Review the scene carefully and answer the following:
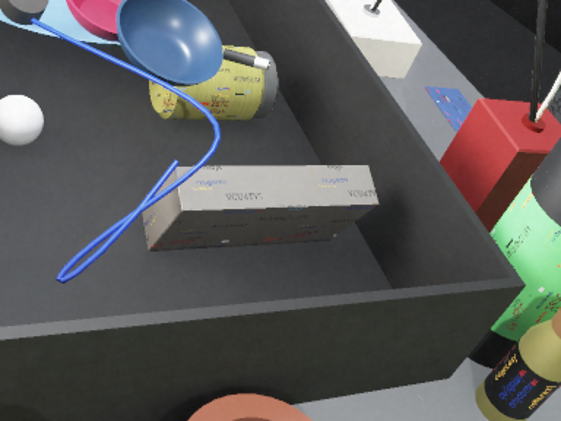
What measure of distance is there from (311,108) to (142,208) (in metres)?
0.307

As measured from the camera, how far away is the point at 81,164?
673mm

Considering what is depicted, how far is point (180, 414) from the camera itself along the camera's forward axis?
518mm

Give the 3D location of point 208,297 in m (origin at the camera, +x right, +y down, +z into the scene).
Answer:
(-0.057, 0.069, 0.612)

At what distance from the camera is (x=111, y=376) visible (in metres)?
0.453

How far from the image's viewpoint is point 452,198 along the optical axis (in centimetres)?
61.8

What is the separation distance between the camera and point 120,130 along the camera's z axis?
0.722 m

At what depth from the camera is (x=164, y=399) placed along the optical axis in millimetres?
496

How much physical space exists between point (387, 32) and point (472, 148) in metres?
0.262

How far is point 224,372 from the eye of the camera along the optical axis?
49.7cm

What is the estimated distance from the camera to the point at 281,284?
649mm

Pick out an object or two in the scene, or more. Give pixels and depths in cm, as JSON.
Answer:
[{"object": "bottle", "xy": [535, 367], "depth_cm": 57.6}, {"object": "box", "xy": [257, 205], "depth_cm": 58.6}]

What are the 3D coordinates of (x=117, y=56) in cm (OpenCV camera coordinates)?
(-17.0, -16.1, 80.6)
